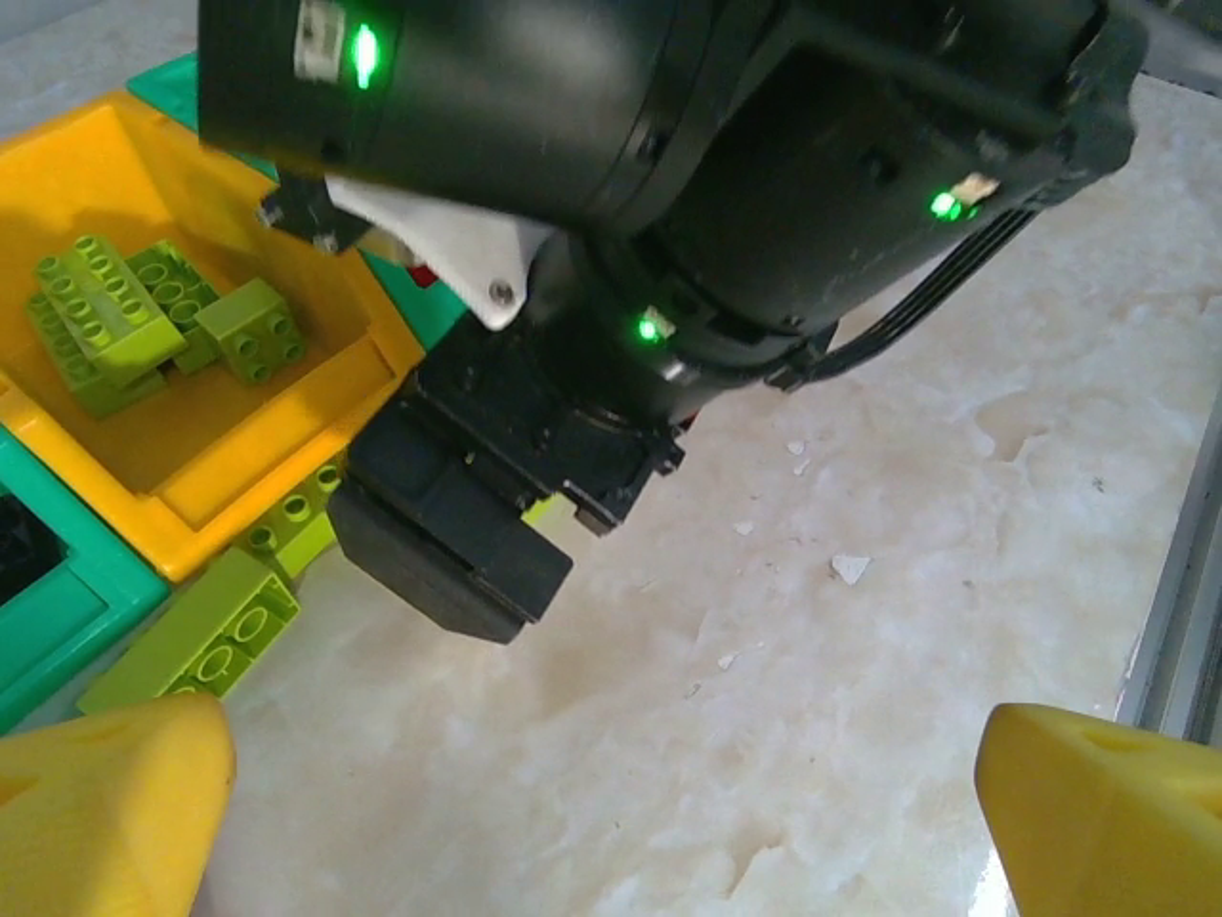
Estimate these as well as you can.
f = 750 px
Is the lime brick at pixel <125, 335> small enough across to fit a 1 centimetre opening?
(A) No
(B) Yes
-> (A)
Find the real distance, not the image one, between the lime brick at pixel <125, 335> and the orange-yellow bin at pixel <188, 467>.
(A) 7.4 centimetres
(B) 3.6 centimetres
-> (A)
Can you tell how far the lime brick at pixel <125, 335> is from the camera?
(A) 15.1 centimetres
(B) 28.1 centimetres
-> (B)
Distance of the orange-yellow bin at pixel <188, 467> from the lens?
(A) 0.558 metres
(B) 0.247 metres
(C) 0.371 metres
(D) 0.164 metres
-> (B)
